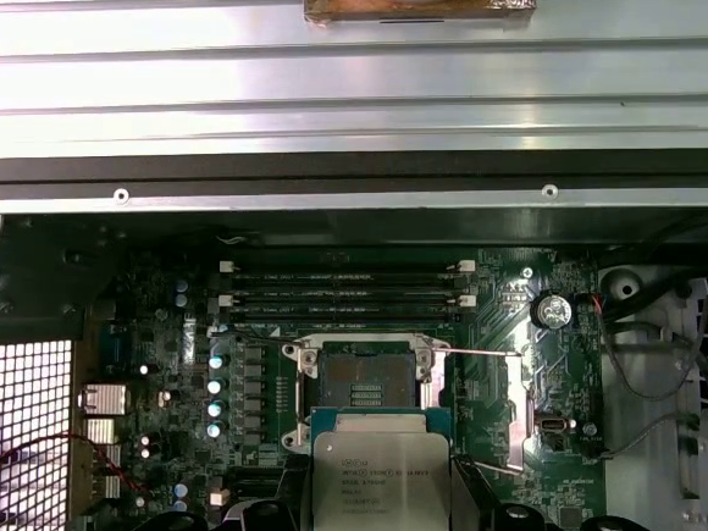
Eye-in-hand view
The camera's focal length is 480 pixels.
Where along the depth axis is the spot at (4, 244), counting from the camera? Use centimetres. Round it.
18 centimeters.
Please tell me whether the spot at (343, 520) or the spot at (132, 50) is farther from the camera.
The spot at (132, 50).
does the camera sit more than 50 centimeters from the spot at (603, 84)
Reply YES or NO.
NO.
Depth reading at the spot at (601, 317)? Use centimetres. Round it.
28 centimeters.
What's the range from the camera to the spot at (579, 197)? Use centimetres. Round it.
15 centimeters.
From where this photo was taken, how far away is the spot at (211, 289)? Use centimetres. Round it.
30 centimeters.
